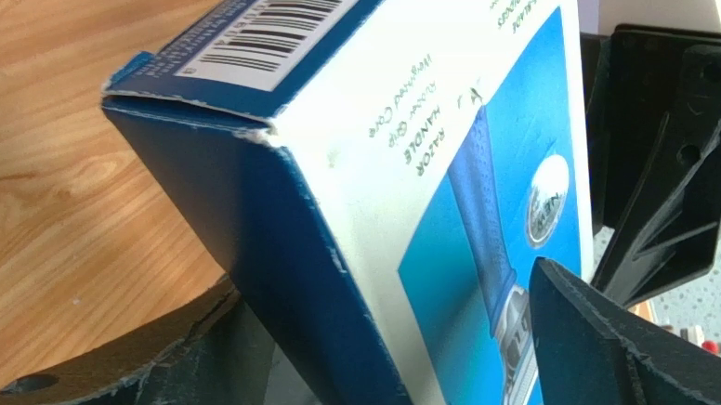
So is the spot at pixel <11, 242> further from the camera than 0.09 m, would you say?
Yes.
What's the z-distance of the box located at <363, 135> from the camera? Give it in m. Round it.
0.09
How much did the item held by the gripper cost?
The photo doesn't show what it cost, so I can't tell.
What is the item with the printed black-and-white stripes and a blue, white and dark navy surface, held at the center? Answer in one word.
Box
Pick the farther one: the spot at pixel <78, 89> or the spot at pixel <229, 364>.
spot at pixel <78, 89>
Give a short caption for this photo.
Gripper holding a blue and white box
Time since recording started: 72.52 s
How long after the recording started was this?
72.52 s
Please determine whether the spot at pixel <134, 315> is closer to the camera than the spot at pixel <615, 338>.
No.
